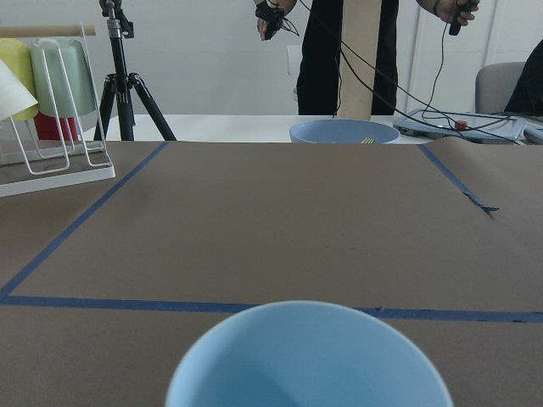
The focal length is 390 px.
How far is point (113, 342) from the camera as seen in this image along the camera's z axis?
0.793 ft

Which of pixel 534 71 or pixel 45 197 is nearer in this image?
pixel 45 197

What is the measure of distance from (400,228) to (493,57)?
239.9 cm

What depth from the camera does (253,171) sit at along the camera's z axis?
0.512 metres

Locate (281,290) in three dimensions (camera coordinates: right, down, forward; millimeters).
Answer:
(7, 62, 287)

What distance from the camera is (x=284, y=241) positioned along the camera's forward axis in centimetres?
35.1

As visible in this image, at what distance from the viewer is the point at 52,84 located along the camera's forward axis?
1.500 ft

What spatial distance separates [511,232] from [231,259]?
257 millimetres

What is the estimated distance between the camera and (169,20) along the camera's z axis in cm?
221.7

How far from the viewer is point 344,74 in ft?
3.685

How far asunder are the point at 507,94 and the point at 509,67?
0.095 metres

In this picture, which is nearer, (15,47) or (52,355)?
(52,355)

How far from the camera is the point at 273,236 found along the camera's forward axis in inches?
14.12

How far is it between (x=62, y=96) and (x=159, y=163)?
14.1cm

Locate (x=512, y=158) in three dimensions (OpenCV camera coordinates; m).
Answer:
(0.338, -0.067, 0.553)

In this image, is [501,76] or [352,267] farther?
[501,76]

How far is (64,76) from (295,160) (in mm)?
302

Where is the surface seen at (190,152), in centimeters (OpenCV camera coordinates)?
(-12.2, -8.0, 58.9)

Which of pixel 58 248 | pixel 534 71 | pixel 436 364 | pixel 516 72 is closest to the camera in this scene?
pixel 436 364

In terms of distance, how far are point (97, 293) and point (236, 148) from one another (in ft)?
1.172

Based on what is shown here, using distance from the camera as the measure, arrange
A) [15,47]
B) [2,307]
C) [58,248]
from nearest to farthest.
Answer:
[2,307] → [58,248] → [15,47]

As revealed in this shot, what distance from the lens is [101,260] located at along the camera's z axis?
0.324 meters

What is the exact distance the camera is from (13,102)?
409 millimetres
